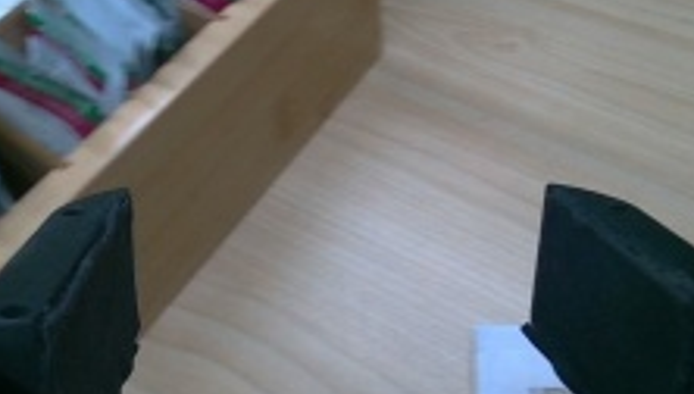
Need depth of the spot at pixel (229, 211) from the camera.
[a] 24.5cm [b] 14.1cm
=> a
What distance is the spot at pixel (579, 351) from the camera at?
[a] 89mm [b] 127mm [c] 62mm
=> a
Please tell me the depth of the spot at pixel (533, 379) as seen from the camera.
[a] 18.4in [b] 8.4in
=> b
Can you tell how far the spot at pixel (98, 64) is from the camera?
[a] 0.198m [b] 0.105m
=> a
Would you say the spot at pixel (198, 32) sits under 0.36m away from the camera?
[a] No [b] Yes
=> b
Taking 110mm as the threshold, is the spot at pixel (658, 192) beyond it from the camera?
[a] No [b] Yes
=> b
